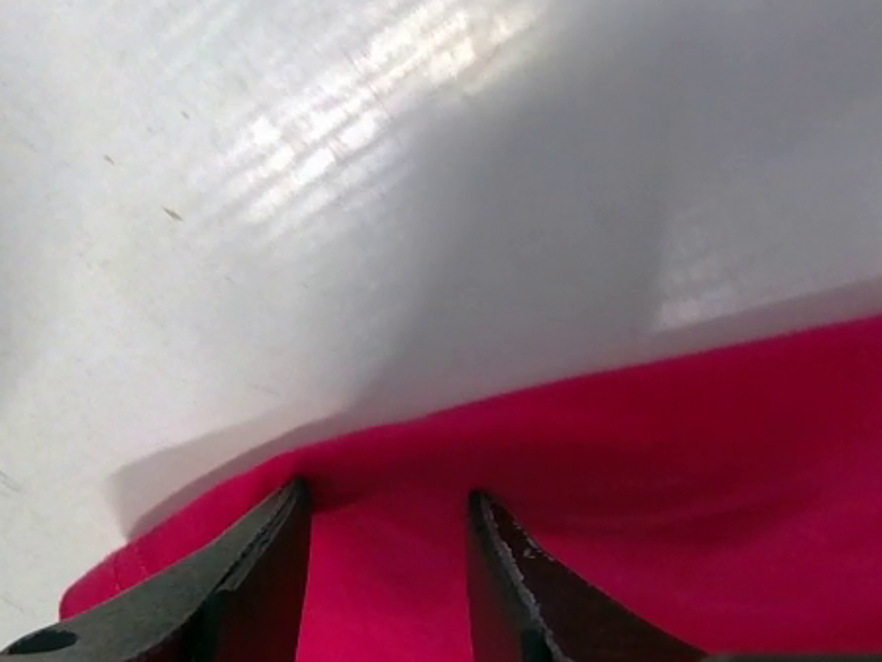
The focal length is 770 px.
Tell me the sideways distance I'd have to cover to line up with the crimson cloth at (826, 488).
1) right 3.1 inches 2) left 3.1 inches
1) right 3.1 inches
